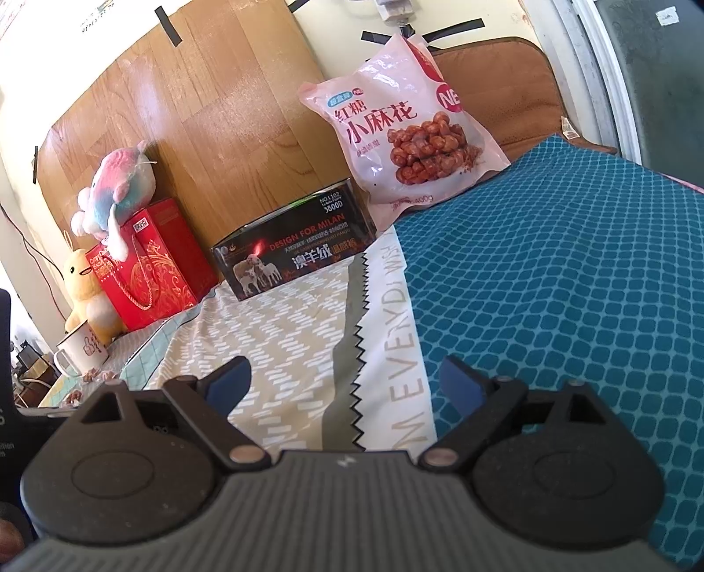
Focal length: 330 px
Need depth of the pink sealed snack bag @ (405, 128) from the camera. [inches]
14.7 inches
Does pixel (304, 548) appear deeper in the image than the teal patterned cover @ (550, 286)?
no
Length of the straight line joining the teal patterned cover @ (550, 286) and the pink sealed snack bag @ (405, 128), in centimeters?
28.5 centimeters
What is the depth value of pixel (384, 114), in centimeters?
37.9 centimeters
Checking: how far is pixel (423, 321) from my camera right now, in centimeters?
21.2 centimeters
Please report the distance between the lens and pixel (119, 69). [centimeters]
44.2 centimeters
